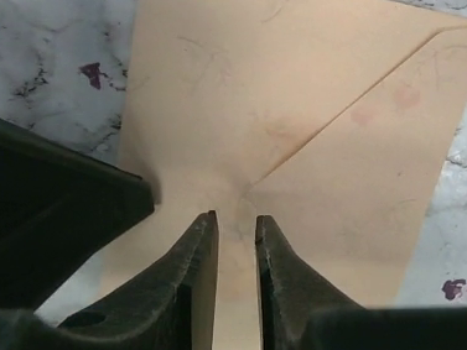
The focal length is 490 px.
**what's the forward distance to the envelope seen at (276,87) from the fingertips along the tool axis
Roughly is fine. Tell me briefly.**
About 4 cm.

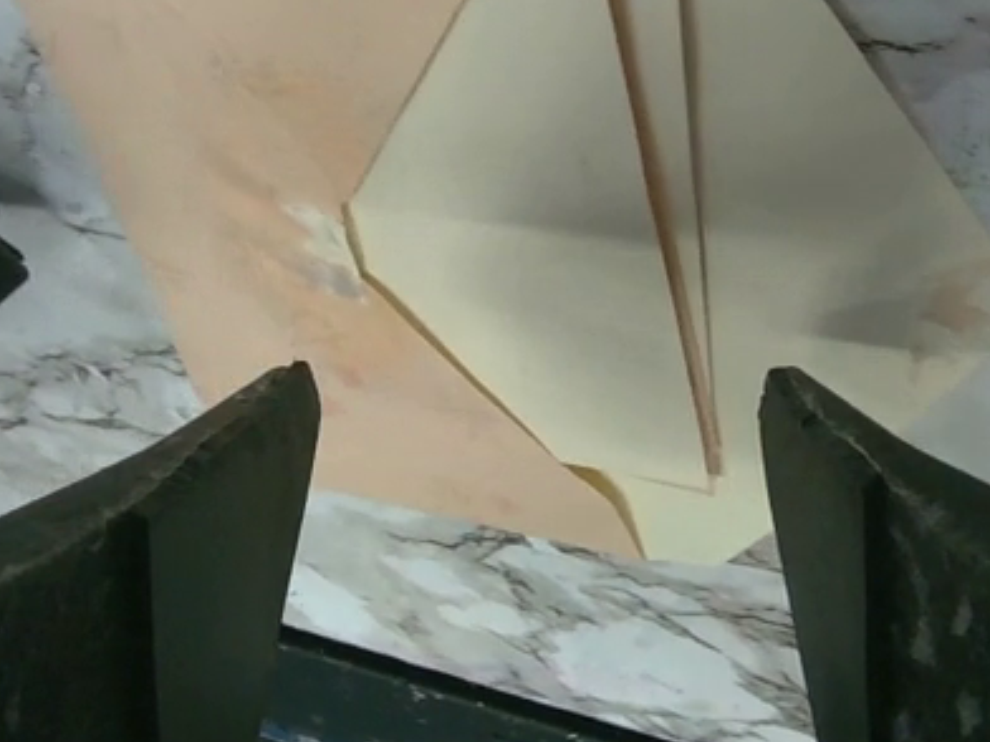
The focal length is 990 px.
**what's the forward distance to the envelope seen at (238,29) from the fingertips along the tool axis
Roughly is fine. Tell me briefly.**
About 6 cm.

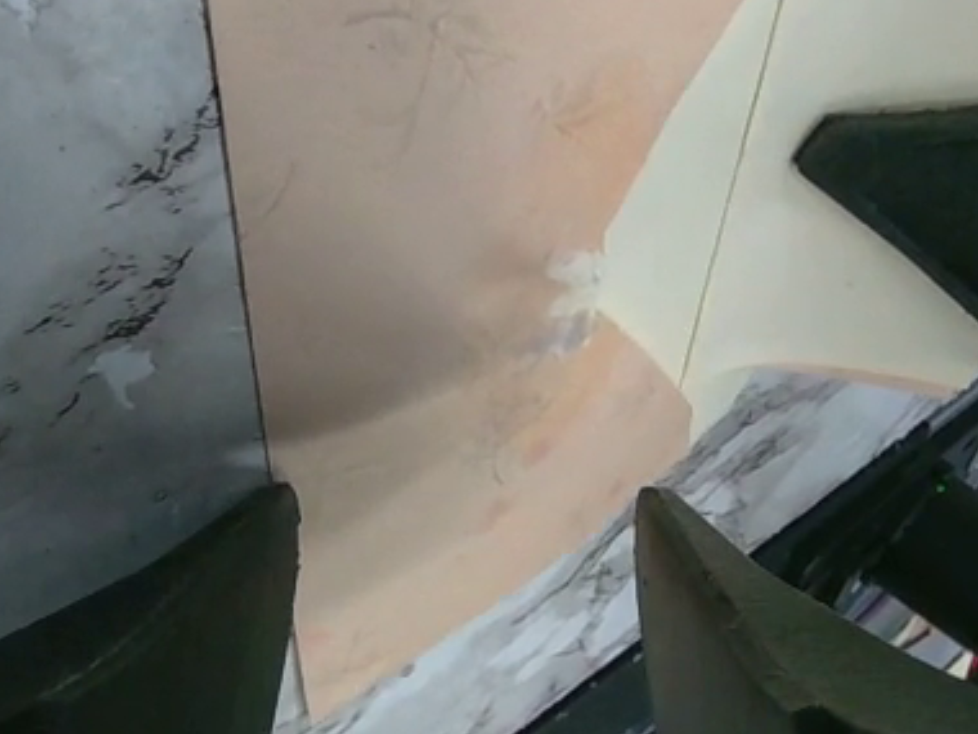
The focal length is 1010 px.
**what's the forward distance to the envelope seen at (449,189) from the fingertips along the tool axis
Roughly is fine. Tell me briefly.**
About 3 cm.

